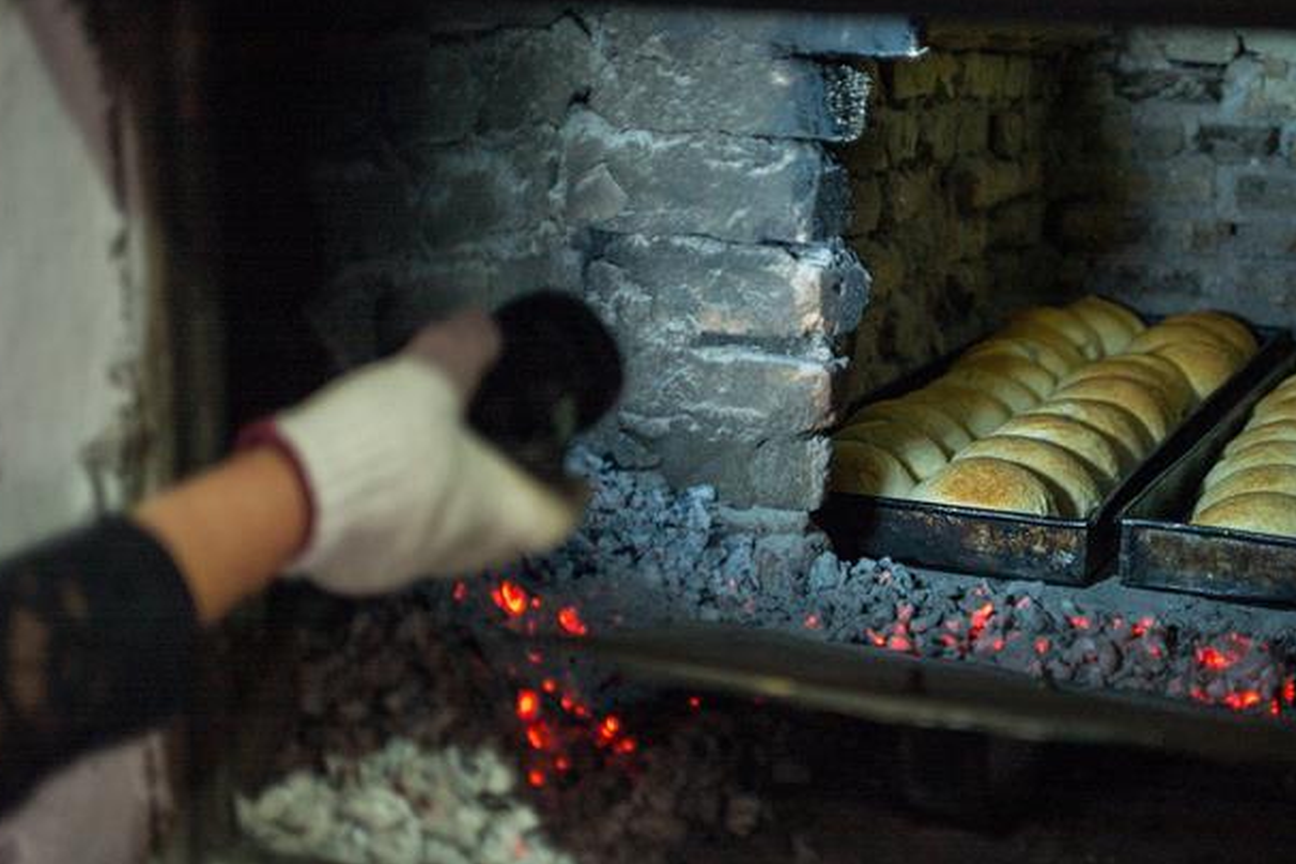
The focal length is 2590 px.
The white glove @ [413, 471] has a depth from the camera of 1.16 meters.
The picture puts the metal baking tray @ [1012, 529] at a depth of 1.90 meters.
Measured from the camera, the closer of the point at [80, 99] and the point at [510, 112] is the point at [80, 99].
